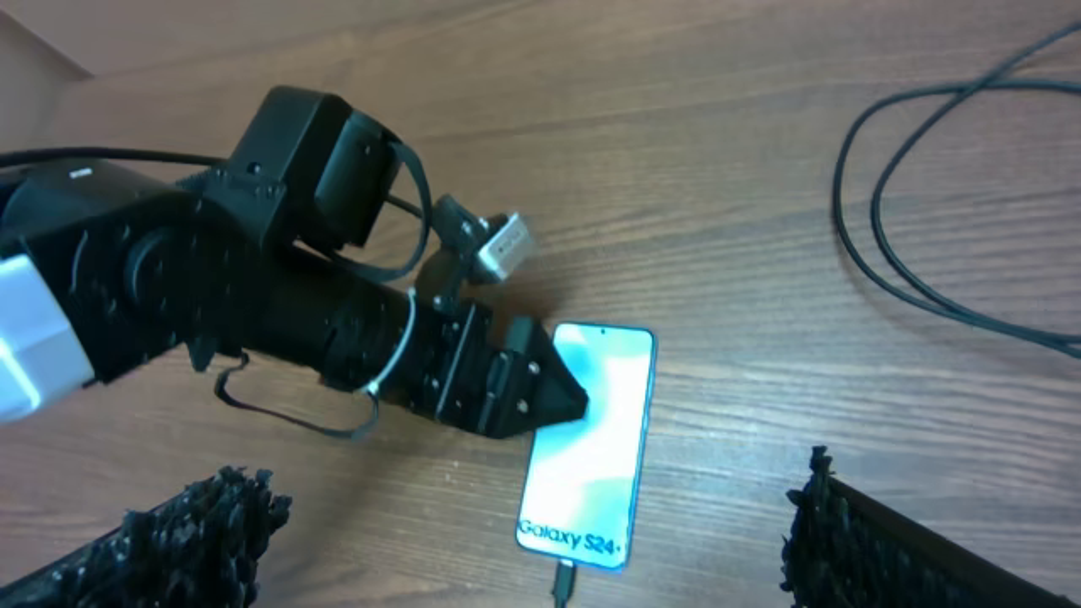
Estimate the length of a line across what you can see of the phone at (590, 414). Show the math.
Physical span ≈ 15.5 cm
Opposite edges: (570, 560), (603, 327)
Span in the image = √((603 − 570)² + (560 − 327)²) = 235 px
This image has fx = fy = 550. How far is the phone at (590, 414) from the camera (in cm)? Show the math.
Depth = focal length × physical span ÷ span in the image = 550 × 15.5 ÷ 235 = 36.3 cm
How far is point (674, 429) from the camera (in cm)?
36.1
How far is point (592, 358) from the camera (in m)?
0.39
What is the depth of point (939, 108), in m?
0.38
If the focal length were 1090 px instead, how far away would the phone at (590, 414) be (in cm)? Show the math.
Depth = focal length × physical span ÷ span in the image = 1090 × 15.5 ÷ 235 = 71.9 cm
